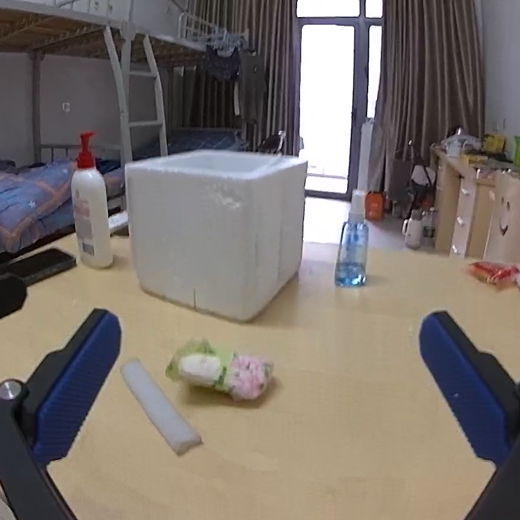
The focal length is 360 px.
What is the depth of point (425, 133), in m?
3.33
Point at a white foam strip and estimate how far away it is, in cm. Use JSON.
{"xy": [160, 406], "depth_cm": 24.4}
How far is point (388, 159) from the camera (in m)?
3.47
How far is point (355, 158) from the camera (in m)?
3.83
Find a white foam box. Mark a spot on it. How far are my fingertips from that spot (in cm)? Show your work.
Where the fingertips would meet: pixel (272, 308), depth ~ 12.9 cm
White foam box: pixel (213, 229), depth ~ 36.5 cm
Ahead = object depth - fingertip depth = 36.5 - 12.9 = 23.6 cm
Right of the fingertips ~ -5.8 cm
Down from the fingertips ~ -1.5 cm
Total distance = sqrt(ahead**2 + right**2 + down**2) = sqrt(23.6**2 + (-5.8)**2 + (-1.5)**2) = 24.3 cm
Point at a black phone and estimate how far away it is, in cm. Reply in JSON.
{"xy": [40, 267], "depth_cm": 44.2}
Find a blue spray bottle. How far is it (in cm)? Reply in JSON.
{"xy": [353, 244], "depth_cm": 46.4}
